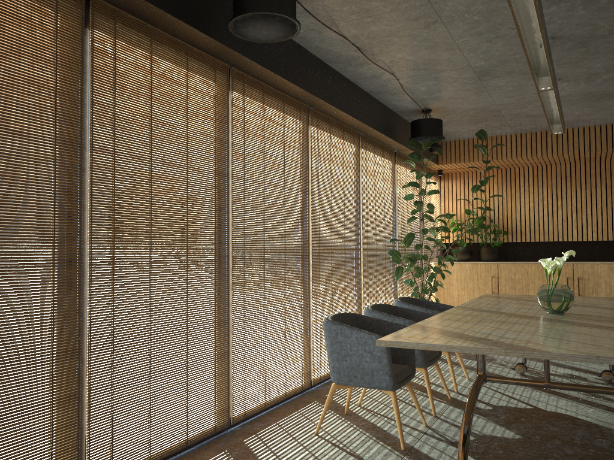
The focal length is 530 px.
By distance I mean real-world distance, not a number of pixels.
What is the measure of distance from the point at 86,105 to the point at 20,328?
1369 mm

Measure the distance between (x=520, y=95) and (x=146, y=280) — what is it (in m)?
5.50

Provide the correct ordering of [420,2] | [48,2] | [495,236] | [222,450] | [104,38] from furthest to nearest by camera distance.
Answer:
1. [495,236]
2. [420,2]
3. [222,450]
4. [104,38]
5. [48,2]

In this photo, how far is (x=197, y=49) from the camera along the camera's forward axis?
415cm

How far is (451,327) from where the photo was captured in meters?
3.79

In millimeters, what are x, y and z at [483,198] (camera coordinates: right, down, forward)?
(3486, -621, 10497)

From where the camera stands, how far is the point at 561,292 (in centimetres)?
447

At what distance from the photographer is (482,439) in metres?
4.15

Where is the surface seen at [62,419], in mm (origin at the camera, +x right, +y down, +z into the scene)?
(-1391, 1078, 3021)

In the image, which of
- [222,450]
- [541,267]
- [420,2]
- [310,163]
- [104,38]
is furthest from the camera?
[541,267]

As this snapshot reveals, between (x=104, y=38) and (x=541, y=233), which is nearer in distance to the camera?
(x=104, y=38)

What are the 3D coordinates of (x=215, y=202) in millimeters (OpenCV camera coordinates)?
(-743, -226, 4318)

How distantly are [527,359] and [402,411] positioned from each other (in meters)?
3.10

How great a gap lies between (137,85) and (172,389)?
2.15 metres

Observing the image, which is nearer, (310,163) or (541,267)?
(310,163)

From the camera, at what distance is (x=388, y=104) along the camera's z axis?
287 inches

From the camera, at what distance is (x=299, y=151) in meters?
5.61

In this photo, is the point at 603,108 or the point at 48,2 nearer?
the point at 48,2

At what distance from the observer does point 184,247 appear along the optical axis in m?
3.98

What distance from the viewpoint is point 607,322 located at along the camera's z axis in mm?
3972

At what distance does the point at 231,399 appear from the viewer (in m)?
4.47

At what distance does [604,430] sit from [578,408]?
0.60m

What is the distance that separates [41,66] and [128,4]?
0.77 metres
